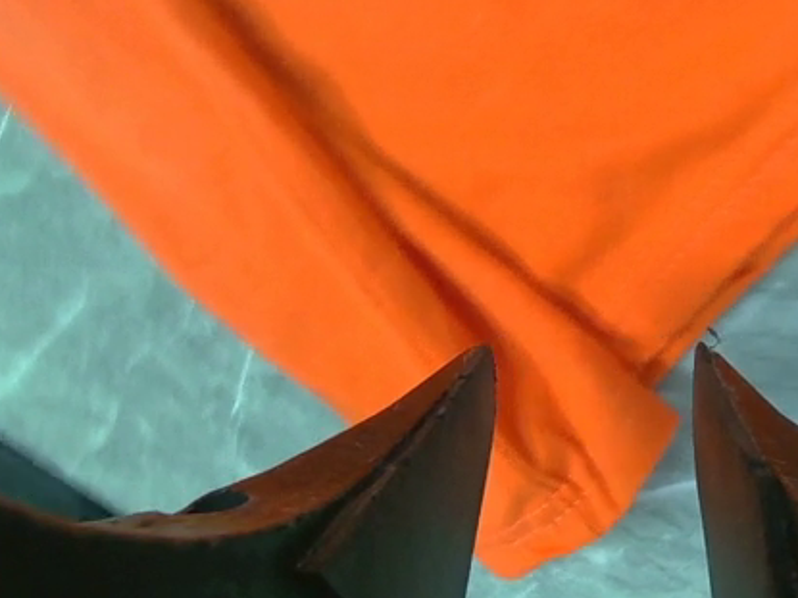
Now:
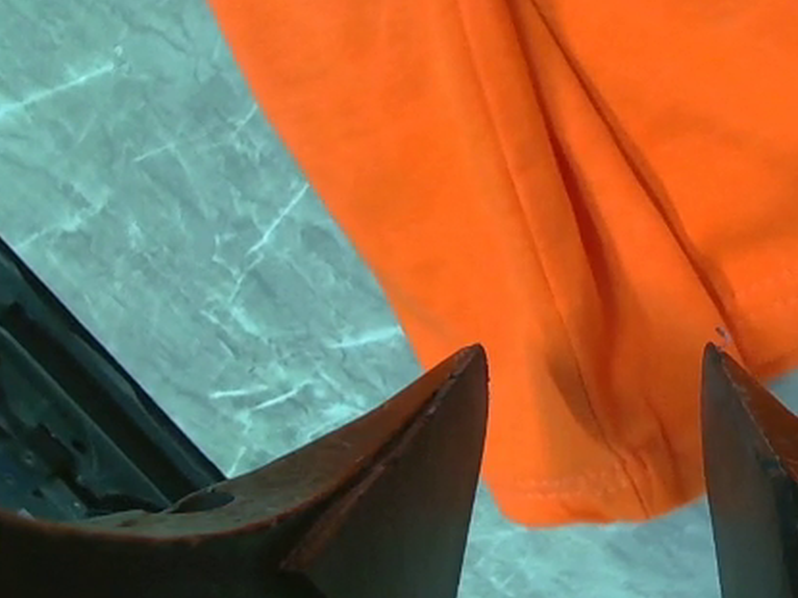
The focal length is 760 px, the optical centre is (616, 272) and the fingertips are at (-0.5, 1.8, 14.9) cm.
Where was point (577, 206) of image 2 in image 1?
[436, 281]
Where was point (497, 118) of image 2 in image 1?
[336, 233]
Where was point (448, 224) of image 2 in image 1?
[352, 334]
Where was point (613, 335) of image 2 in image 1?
[513, 381]
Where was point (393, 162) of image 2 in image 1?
[292, 299]
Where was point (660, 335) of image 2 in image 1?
[550, 369]
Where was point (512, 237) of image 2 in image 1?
[389, 325]
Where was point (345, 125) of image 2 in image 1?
[250, 281]
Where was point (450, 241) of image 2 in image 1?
[359, 348]
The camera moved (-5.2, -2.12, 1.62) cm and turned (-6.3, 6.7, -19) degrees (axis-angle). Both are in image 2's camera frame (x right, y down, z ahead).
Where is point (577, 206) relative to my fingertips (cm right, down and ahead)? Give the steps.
Match in image 1: (436, 281)
Lens distortion: small
With the camera's turn undone = (436, 281) rotated by (6.3, -6.7, 19) degrees = (360, 120)
Disparity in x = 360 − 577 = -217 px
Pixels from centre = 360 − 616 = -256 px
Depth = (focal length × move right − pixels from centre × move ahead) ÷ disparity = (760 × (-5.2) − (-256) × 1.62) ÷ (-217) = (-3952 − (-414.72)) ÷ (-217) = -3537.28 ÷ (-217) = 16.3 cm
Right of the camera = (x − centre x) × depth ÷ focal length = (577 − 616) × 16.3 ÷ 760 = -0.8 cm
Down from the camera = (y − centre y) × depth ÷ focal length = (206 − 272) × 16.3 ÷ 760 = -1.4 cm
Offset = (right, down, depth) − fingertips = (-0.8, -1.4, 16.3) − (-0.5, 1.8, 14.9) = (-0.3, -3.2, 1.4) cm
If I closed now, would that point be between the fingertips? no
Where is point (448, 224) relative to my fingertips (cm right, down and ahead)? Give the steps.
Match in image 1: (352, 334)
Lens distortion: small
With the camera's turn undone = (352, 334) rotated by (6.3, -6.7, 19) degrees = (256, 143)
Disparity in x = 256 − 448 = -192 px
Pixels from centre = 256 − 616 = -360 px
Depth = (focal length × move right − pixels from centre × move ahead) ÷ disparity = (760 × (-5.2) − (-360) × 1.62) ÷ (-192) = (-3952 − (-583.2)) ÷ (-192) = -3368.8 ÷ (-192) = 17.5 cm
Right of the camera = (x − centre x) × depth ÷ focal length = (448 − 616) × 17.5 ÷ 760 = -3.9 cm
Down from the camera = (y − centre y) × depth ÷ focal length = (224 − 272) × 17.5 ÷ 760 = -1.1 cm
Offset = (right, down, depth) − fingertips = (-3.9, -1.1, 17.5) − (-0.5, 1.8, 14.9) = (-3.4, -2.9, 2.6) cm
If I closed now, would that point be between the fingertips? no
